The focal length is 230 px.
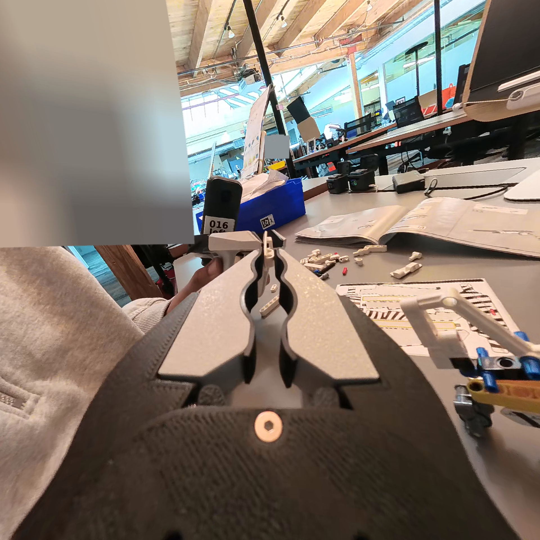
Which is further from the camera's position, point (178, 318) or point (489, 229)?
point (489, 229)

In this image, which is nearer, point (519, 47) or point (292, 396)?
point (292, 396)

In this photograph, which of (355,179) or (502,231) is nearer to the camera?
(502,231)

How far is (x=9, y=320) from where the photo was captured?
17.0 cm

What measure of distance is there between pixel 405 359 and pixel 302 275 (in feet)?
0.170

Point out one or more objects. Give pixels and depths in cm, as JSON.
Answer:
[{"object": "open manual", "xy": [423, 222], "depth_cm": 31.4}]

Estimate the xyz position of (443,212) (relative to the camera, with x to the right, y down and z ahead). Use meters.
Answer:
(0.248, -0.083, 0.324)

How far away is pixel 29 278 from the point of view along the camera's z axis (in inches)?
7.83

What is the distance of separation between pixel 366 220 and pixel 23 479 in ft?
1.556

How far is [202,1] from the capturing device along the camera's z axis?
3445 millimetres

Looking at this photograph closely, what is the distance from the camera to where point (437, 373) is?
16.4 cm

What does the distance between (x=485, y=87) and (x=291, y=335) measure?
471 mm

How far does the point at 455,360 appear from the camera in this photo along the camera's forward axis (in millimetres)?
116

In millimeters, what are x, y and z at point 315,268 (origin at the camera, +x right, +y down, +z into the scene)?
(71, -2, 353)

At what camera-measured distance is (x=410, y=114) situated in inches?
130.65

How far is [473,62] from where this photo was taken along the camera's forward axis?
1.084ft

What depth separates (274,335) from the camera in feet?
0.839

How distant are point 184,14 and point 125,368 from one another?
223.48 inches
